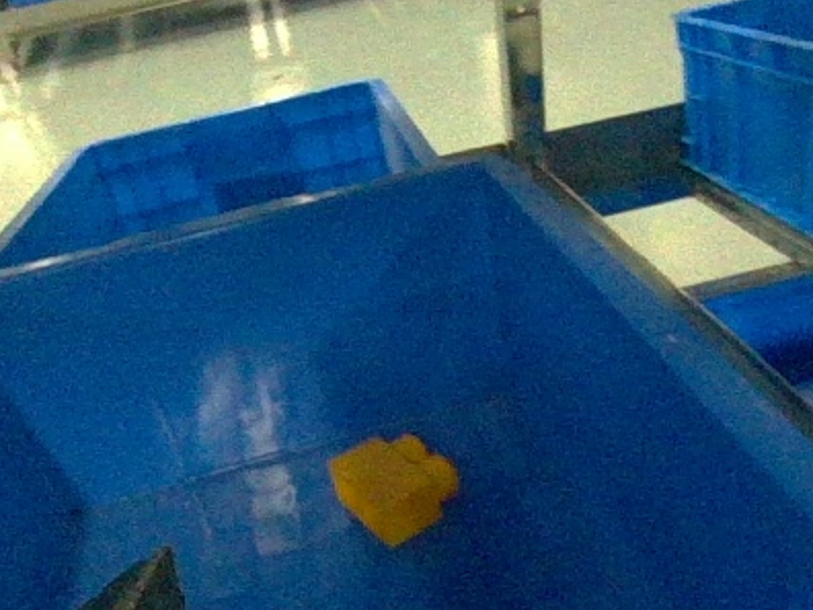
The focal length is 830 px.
- Is the orange-yellow block @ (393, 483)'s width under 5 centimetres?
A. No
B. Yes
- A
